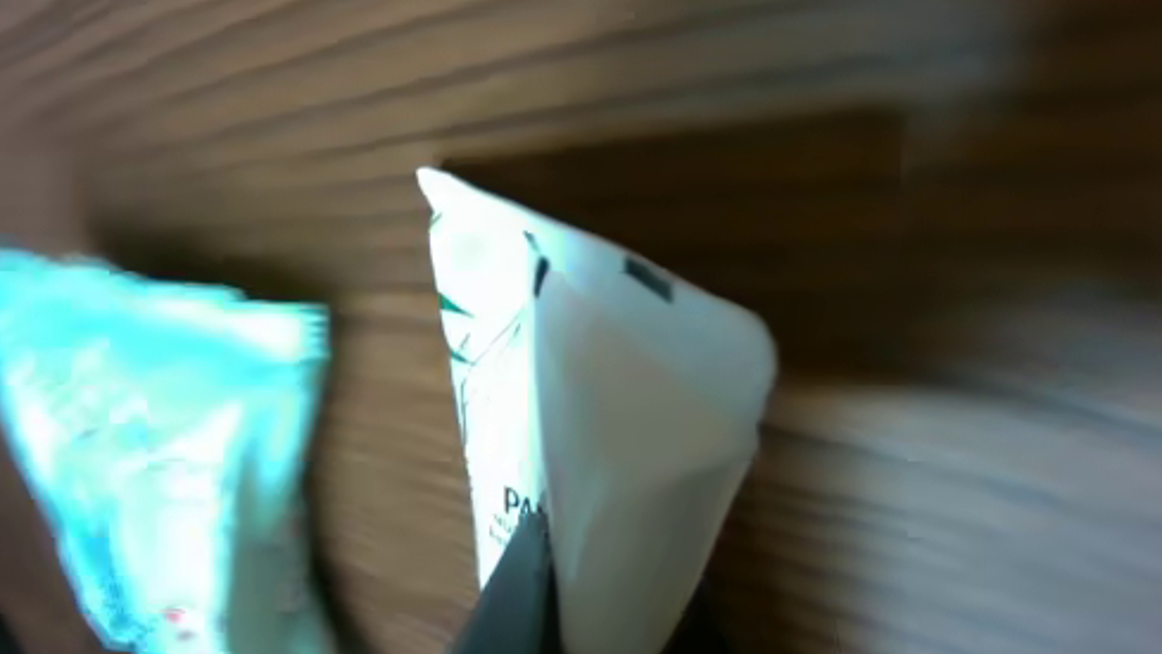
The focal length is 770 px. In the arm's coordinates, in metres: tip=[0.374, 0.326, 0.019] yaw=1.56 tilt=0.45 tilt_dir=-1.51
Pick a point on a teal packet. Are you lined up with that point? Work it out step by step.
Teal packet: at (153, 376)
Where the gripper would land: (666, 447)
Error right in the picture ≈ -0.093 m
Error up in the picture ≈ -0.005 m (as if seen from straight overhead; perspective puts the point's pixel above the landing spot)
Picture right, in the arm's axes = (cos(yaw), sin(yaw)) = (cos(1.56), sin(1.56)) = (0.011, 1.000)
Picture up, in the arm's axes = (-sin(yaw), cos(yaw)) = (-1.000, 0.011)
Move = error right × picture right + error up × picture up = -0.093 × (0.011, 1.000) + (-0.005) × (-1.000, 0.011) = (0.004, -0.093) m
Target = tip + move = (0.374, 0.326) + (0.004, -0.093) = (0.378, 0.233) m
Distance to move = √(0.004² + (-0.093)²) = 0.093 m
Lined up (within 0.02 m)? 0.093 ≥ 0.02, so no
